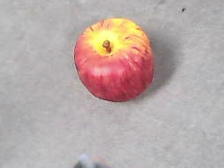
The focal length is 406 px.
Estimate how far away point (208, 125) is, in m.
0.363
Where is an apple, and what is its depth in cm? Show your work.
Location: (115, 59)
Edges: (104, 19), (124, 101)
Apparent size = √((124 − 104)² + (101 − 19)²) = 84 px
True size ≈ 7.5 cm
Depth = focal length × true size / apparent size = 406 × 7.5 / 84 = 36.2 cm
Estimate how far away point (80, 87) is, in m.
0.407
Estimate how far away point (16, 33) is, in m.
0.449
